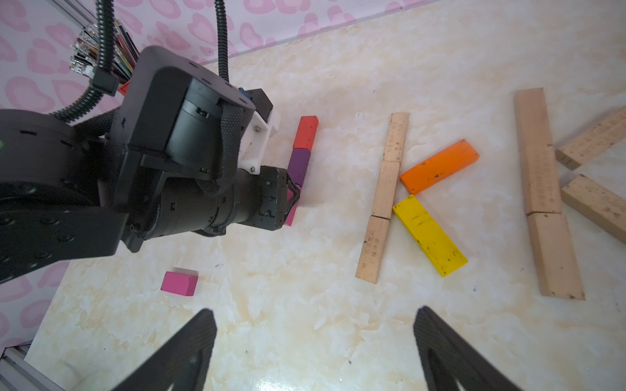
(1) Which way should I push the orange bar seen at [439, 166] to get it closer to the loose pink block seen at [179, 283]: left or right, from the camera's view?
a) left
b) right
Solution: a) left
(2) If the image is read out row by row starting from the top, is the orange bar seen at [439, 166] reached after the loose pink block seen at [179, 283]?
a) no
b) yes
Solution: a) no
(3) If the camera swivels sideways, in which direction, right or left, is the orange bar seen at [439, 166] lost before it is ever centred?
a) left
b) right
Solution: a) left
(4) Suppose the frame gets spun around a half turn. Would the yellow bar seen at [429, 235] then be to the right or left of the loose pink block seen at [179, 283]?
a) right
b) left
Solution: b) left
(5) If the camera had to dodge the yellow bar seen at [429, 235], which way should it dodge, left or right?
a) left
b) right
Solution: a) left
